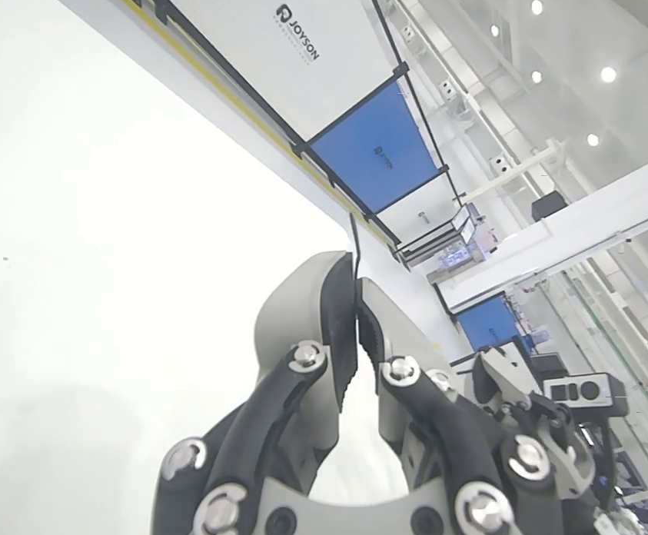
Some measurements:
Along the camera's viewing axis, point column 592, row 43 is 10.7 ft out.
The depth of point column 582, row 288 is 14.9 ft.
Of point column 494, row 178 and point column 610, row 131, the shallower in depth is point column 610, row 131.
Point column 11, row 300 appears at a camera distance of 0.6 ft.
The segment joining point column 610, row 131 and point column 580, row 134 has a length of 1.6 ft.
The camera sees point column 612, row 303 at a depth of 14.0 ft.
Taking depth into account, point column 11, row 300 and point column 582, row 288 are 18.9 ft apart.
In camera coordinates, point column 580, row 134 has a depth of 13.2 ft.
